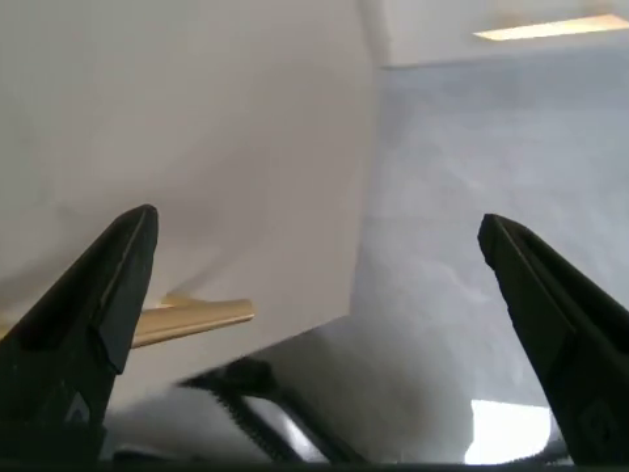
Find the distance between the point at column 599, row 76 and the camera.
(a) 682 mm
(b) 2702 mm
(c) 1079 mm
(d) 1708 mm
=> a
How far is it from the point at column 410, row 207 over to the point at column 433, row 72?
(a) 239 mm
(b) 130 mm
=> a
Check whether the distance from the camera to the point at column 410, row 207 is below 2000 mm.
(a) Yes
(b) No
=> a
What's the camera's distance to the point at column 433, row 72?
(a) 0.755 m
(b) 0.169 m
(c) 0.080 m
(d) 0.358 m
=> a
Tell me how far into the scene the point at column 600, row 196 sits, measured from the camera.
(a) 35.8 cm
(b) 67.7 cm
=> b
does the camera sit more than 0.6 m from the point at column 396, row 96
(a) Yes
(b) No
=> a
